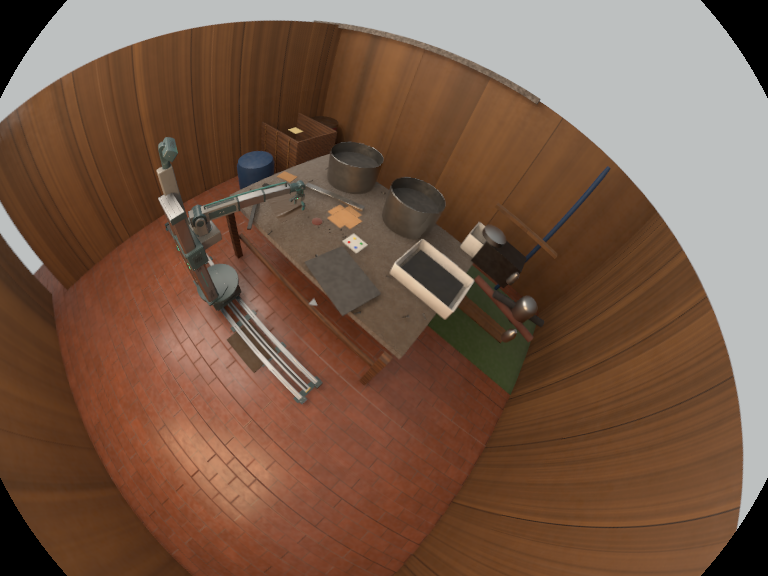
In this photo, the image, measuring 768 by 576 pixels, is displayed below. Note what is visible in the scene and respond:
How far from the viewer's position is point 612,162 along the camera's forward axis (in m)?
1.724

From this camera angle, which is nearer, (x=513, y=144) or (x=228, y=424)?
(x=228, y=424)

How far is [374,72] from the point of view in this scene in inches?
107.01

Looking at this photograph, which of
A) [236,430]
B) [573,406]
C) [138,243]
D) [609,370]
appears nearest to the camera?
[609,370]

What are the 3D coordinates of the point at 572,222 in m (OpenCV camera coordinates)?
(2.239, -0.778, 2.429)

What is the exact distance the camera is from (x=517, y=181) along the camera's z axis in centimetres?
261.8

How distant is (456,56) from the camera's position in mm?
1983

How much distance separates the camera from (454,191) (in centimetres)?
324.6

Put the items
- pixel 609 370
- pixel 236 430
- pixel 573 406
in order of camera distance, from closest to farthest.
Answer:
pixel 609 370
pixel 573 406
pixel 236 430

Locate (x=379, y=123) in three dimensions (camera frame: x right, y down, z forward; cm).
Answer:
(-6.6, -240.0, 324.0)

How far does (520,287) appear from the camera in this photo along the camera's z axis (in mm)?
3429

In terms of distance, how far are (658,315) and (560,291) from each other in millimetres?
1963

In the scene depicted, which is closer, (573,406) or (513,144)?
(573,406)

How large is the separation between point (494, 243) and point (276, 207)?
76.12 inches

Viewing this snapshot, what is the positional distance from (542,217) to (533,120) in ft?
3.857

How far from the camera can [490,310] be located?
3.137 meters

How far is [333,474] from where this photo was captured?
67.56 inches

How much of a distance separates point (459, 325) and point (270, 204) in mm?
2356

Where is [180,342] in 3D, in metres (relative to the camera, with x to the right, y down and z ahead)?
(-1.928, 0.516, 1.876)

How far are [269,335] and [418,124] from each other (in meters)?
3.096

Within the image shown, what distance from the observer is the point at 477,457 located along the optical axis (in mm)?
2074

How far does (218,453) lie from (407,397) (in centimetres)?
178.9

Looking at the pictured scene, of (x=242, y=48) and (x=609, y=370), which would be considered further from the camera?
(x=242, y=48)
